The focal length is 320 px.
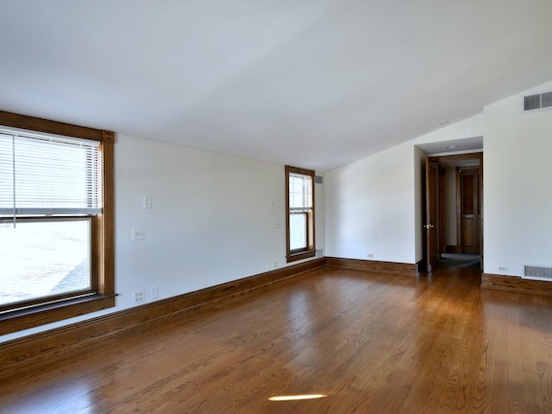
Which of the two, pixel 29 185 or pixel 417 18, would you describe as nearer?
pixel 417 18

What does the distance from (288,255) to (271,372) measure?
10.7 ft

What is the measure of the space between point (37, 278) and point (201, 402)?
186 cm

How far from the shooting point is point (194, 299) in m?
3.91

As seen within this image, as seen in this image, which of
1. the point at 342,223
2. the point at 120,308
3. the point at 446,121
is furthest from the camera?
the point at 342,223

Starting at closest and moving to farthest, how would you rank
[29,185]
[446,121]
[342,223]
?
[29,185]
[446,121]
[342,223]

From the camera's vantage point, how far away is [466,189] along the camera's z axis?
8288mm

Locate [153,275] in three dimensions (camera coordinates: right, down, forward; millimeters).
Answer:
(-1328, 752, 3516)

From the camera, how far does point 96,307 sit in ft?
9.95

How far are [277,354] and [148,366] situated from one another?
1.02 metres

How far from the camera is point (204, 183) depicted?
13.4 ft

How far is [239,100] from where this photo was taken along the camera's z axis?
3.03 m

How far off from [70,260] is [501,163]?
5589mm

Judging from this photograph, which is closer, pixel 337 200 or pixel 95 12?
pixel 95 12

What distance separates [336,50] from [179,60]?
1203mm

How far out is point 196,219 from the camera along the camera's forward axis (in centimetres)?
398

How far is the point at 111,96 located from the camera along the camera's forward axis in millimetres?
2573

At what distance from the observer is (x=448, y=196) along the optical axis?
8514mm

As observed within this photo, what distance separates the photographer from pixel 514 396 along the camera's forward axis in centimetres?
197

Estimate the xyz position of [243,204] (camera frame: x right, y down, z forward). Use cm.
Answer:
(-47, -4, 470)

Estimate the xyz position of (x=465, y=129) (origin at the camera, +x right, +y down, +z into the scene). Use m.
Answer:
(3.09, -1.27, 5.06)

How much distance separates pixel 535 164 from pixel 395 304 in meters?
2.84

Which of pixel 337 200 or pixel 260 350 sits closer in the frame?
pixel 260 350
